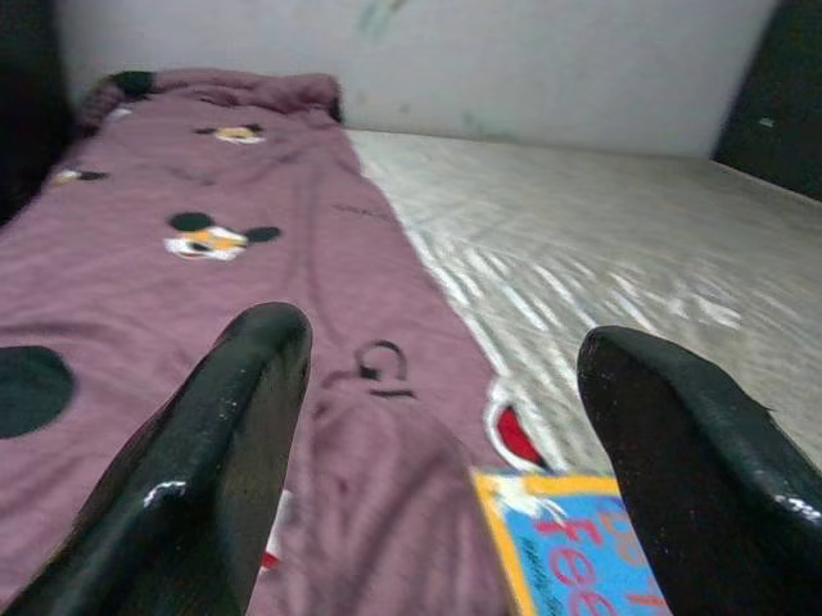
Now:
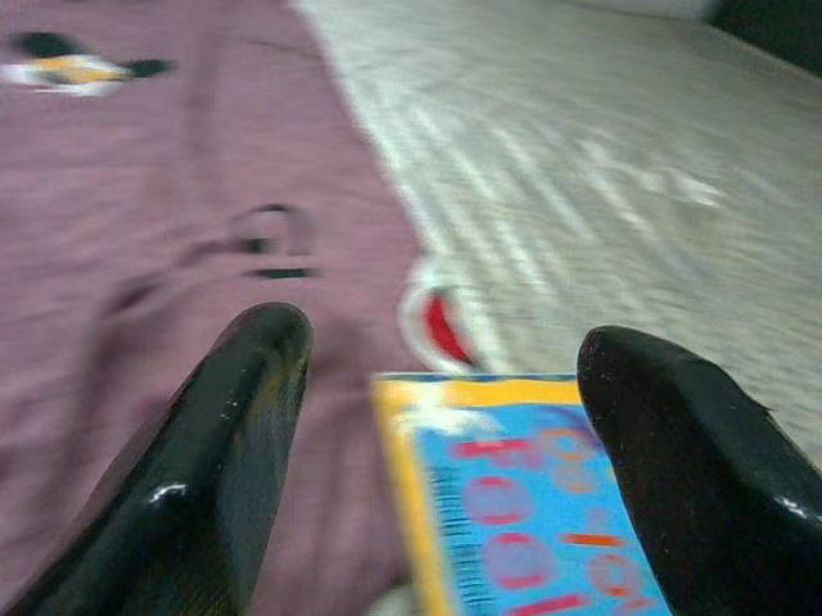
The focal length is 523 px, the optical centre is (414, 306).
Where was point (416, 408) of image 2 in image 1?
[505, 494]
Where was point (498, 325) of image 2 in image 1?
[557, 432]
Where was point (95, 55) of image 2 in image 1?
[225, 227]
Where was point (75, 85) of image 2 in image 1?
[213, 252]
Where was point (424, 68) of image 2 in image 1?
[471, 218]
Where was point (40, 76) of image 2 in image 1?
[189, 246]
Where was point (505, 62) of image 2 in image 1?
[538, 208]
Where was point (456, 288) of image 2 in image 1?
[521, 402]
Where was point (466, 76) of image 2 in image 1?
[507, 222]
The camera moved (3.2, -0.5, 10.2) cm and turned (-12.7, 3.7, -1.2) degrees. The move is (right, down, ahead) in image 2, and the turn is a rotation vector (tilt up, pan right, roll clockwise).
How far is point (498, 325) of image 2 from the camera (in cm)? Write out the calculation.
Same point in image 1: (557, 432)
Lens distortion: small
Without the rotation = (557, 432) rotated by (12.7, -3.7, 1.2) degrees = (516, 315)
Disparity in x = 516 - 498 = 18 px
Pixels from centre = 516 - 414 = 102 px
Depth = (focal length · move right - pixels from centre · move ahead) / disparity = (523 · 3.2 - 102 · 10.2) / 18 = (1673.6 - 1040.4) / 18 = 633.2 / 18 = 35.2 cm
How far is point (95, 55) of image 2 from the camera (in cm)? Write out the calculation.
Same point in image 1: (225, 227)
Lens distortion: small
Without the rotation = (225, 227) rotated by (12.7, -3.7, 1.2) degrees = (175, 93)
Disparity in x = 175 - 95 = 80 px
Pixels from centre = 175 - 414 = -239 px
Depth = (focal length · move right - pixels from centre · move ahead) / disparity = (523 · 3.2 - (-239) · 10.2) / 80 = (1673.6 - (-2437.8)) / 80 = 4111.4 / 80 = 51.4 cm
